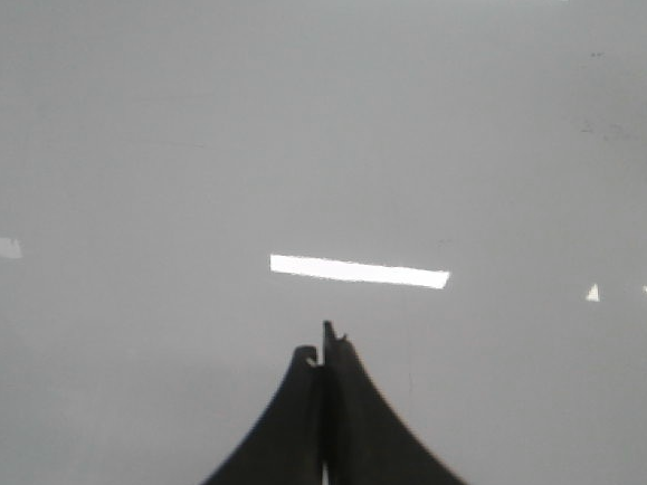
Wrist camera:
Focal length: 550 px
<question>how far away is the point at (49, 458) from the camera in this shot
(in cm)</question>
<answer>36 centimeters.</answer>
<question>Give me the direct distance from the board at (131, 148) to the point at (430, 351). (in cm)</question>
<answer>25 centimeters.</answer>
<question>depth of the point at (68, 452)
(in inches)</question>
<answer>14 inches.</answer>
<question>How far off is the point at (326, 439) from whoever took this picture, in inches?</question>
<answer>4 inches.</answer>
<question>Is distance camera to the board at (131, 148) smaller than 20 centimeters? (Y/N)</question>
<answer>N.</answer>
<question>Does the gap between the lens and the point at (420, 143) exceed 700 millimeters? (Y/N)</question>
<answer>N.</answer>
